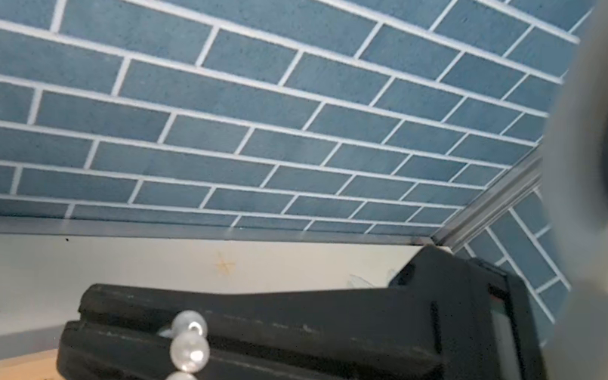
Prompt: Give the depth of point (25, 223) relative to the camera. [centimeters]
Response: Approx. 44.1 cm

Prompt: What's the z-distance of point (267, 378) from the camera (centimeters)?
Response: Approx. 10.5 cm

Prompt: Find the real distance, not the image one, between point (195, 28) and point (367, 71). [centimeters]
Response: Approx. 20.1 cm

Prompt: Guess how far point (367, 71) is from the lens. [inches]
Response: Approx. 21.6 in

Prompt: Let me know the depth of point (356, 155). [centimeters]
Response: Approx. 64.8 cm

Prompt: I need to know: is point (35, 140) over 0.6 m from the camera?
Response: No

